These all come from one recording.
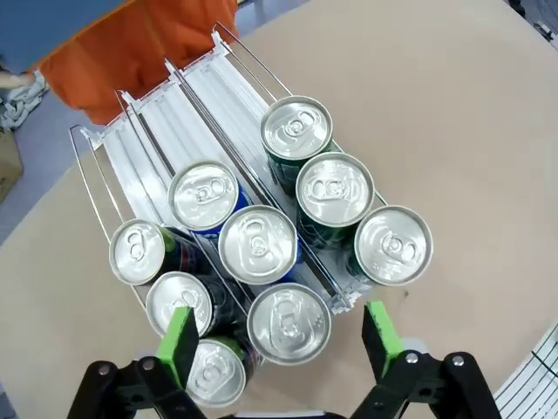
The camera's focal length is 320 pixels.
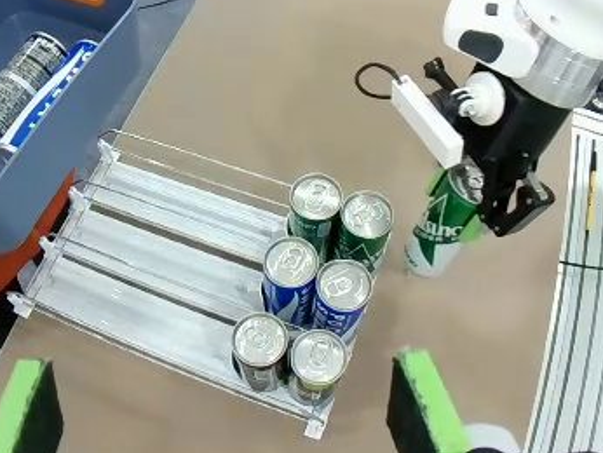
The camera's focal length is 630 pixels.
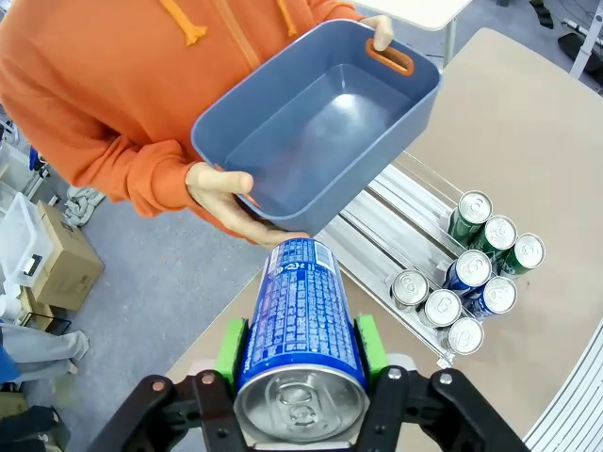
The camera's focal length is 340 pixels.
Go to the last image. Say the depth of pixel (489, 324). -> Roughly 51.7 centimetres.
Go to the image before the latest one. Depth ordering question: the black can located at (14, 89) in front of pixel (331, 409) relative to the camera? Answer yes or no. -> Yes.
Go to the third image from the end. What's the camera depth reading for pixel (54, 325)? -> It's 34.2 centimetres away.
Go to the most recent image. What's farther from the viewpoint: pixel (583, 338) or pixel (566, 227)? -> Pixel (566, 227) lies farther out.
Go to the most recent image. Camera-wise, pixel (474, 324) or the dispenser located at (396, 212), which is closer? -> Pixel (474, 324).
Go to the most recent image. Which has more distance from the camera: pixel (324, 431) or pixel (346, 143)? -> Looks like pixel (346, 143).
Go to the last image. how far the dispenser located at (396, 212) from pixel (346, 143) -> approx 22.4 centimetres
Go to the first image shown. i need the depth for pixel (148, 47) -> 42.2 centimetres or so.
